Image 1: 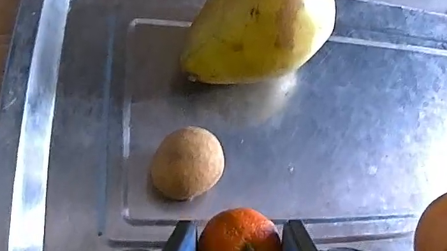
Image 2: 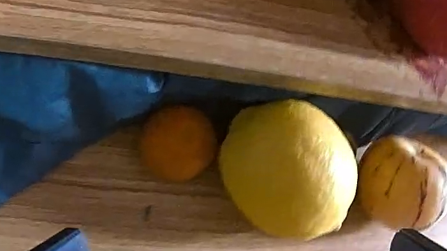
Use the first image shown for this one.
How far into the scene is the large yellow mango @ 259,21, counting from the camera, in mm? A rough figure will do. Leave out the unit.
189

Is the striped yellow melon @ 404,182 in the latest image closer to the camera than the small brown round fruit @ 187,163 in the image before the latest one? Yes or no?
No.

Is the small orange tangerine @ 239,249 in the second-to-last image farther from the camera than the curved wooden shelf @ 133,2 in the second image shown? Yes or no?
No.

